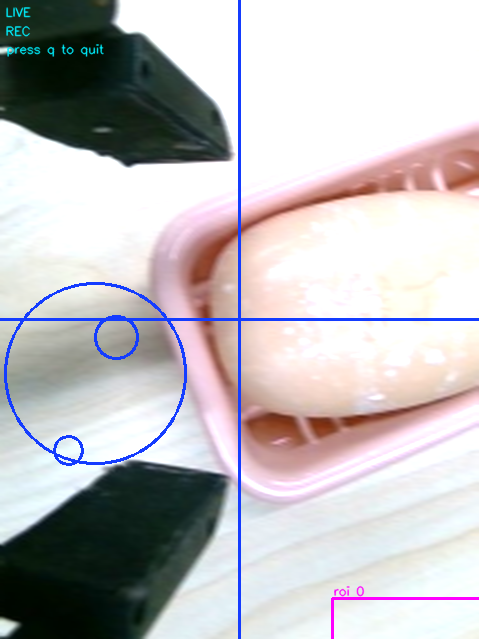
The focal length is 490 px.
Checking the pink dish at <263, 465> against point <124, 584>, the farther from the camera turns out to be the pink dish at <263, 465>.
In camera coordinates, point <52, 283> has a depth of 0.158 meters.
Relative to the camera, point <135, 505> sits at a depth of 0.087 meters.
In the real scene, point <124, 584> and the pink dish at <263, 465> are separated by 0.071 meters, point to point.
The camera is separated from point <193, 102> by 0.077 meters.
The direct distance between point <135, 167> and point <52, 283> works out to 0.047 meters.
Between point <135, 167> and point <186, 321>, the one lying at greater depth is point <135, 167>.
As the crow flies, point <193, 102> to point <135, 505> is 0.069 meters.
